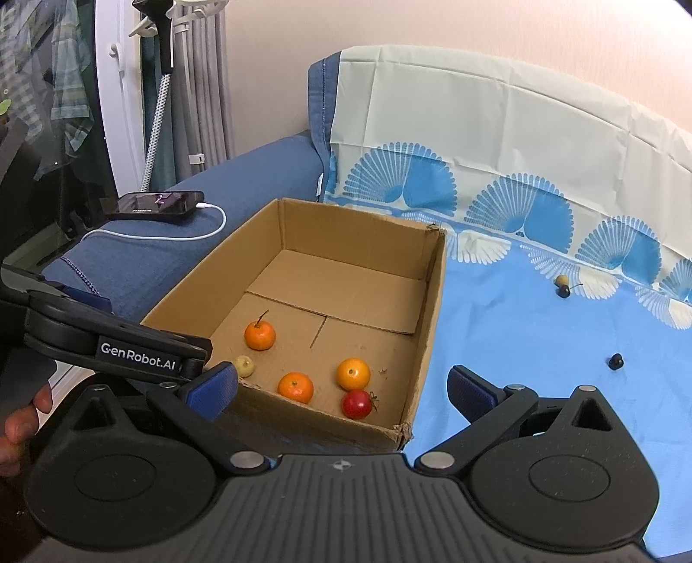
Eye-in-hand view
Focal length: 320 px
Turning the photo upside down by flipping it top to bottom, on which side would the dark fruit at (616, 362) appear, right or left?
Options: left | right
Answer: right
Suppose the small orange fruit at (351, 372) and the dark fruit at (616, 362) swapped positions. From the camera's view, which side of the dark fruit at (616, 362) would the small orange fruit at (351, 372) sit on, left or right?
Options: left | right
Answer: right
